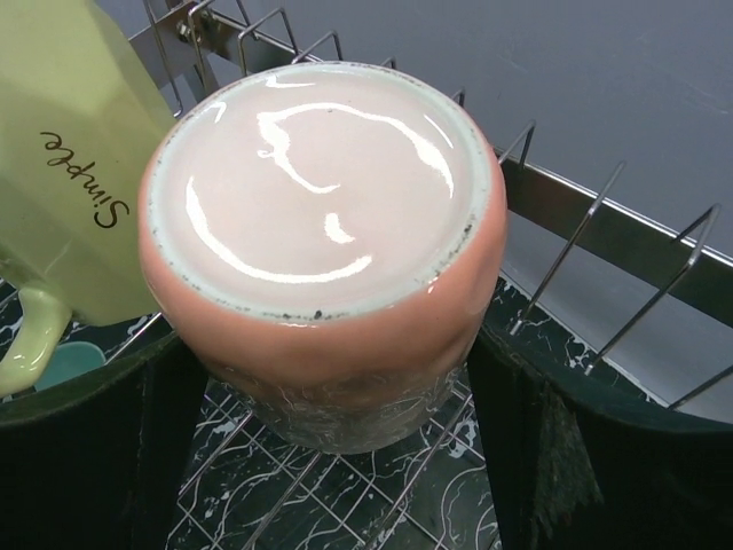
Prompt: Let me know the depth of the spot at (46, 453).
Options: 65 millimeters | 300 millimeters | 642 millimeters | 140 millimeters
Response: 65 millimeters

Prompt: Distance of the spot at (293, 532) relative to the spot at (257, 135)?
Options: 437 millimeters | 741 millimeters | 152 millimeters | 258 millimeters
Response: 437 millimeters

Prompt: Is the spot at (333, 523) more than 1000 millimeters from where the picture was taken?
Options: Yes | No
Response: No

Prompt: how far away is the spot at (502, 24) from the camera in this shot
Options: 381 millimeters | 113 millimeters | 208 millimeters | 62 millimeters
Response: 381 millimeters

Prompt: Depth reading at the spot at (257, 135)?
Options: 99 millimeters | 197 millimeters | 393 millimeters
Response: 99 millimeters

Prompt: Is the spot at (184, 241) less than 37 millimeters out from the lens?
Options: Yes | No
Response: No

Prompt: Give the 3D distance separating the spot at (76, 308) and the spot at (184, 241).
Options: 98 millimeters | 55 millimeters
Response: 98 millimeters

